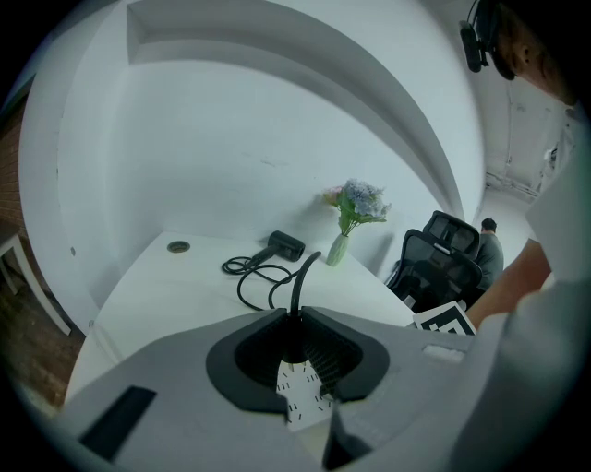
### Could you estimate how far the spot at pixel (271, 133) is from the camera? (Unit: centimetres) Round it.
38

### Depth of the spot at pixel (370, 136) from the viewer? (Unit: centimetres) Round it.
50

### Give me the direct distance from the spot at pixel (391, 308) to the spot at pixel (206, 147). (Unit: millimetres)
765

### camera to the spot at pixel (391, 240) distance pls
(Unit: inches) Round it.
34

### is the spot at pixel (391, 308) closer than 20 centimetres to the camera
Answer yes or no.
no

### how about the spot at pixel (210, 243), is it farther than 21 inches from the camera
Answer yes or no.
no

